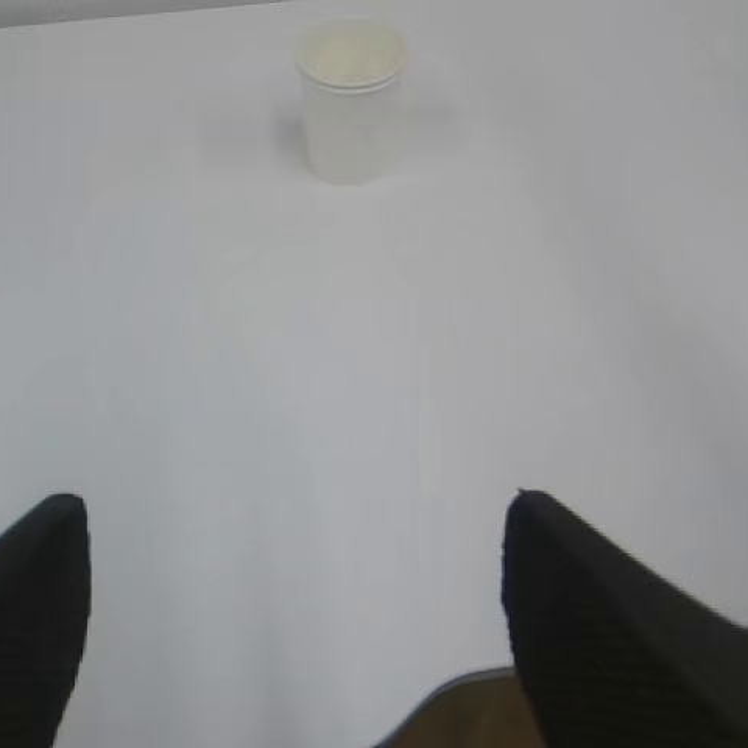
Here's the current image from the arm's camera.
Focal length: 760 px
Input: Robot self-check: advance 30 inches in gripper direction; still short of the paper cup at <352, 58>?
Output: No
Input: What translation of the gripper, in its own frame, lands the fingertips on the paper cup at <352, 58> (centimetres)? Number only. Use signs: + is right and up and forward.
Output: [3.9, 7.2, 42.4]
